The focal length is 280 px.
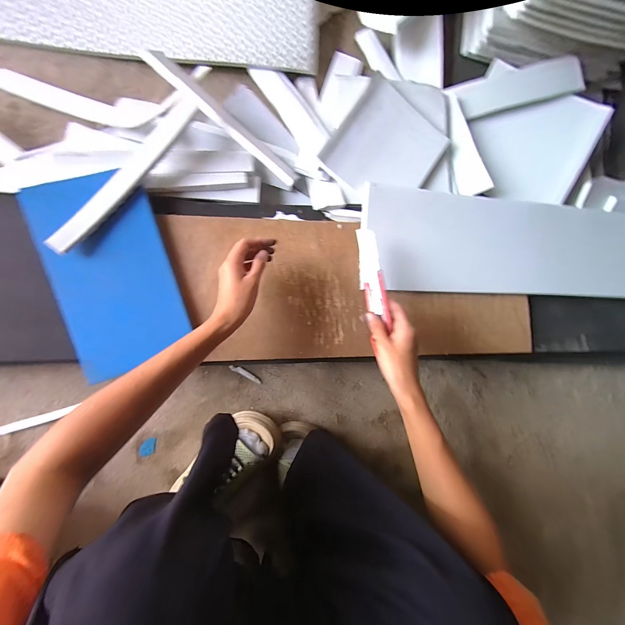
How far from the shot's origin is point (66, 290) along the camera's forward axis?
14.83 inches

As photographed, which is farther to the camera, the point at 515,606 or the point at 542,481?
the point at 542,481

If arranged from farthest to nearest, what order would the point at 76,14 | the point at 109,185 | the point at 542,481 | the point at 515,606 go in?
the point at 542,481 > the point at 76,14 > the point at 109,185 > the point at 515,606

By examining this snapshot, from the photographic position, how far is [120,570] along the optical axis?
15.3cm

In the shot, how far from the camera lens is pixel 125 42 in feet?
1.560

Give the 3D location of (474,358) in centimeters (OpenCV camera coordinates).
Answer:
(33.1, 9.4, 56.6)

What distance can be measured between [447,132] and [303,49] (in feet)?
0.977

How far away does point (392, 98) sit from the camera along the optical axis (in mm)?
454

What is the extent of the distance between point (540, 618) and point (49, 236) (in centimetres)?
66.0

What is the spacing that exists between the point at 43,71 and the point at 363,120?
1.792ft

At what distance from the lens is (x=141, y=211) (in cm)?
40.7

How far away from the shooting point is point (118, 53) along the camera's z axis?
47.7cm

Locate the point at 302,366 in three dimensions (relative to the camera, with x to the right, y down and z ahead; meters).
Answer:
(-0.020, 0.104, 0.533)

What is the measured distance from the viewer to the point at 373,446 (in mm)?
541

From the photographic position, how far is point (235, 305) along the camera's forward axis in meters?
0.339

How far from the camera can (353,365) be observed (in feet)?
1.766

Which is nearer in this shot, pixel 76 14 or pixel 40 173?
pixel 40 173

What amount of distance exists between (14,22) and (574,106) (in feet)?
3.192

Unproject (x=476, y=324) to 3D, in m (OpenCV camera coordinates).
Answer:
(0.284, 0.020, 0.479)

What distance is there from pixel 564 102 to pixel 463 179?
24.4 centimetres

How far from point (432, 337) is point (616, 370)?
0.507m

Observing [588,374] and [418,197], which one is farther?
[588,374]

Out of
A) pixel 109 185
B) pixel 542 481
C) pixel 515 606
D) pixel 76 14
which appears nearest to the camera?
pixel 515 606
